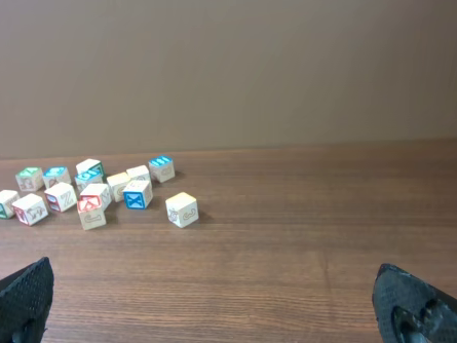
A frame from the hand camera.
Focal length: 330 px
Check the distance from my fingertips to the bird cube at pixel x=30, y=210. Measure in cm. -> 44.0 cm.
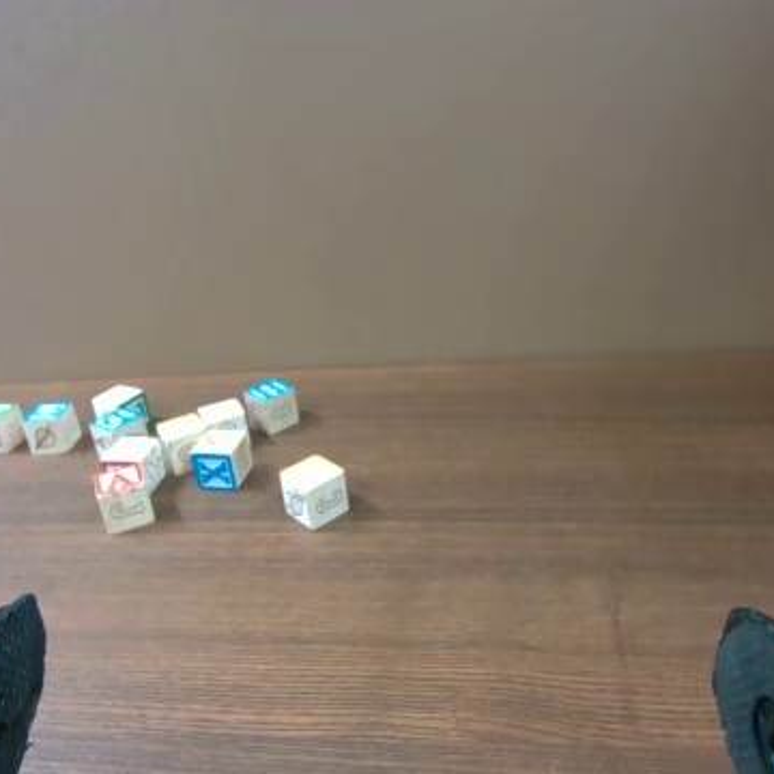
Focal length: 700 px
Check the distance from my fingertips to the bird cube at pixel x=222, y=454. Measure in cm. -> 38.4 cm.
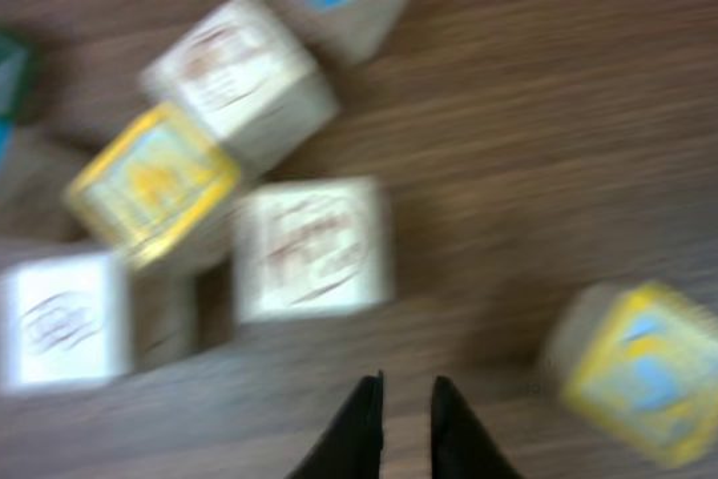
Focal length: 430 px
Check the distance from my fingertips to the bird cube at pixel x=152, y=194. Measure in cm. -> 7.8 cm.
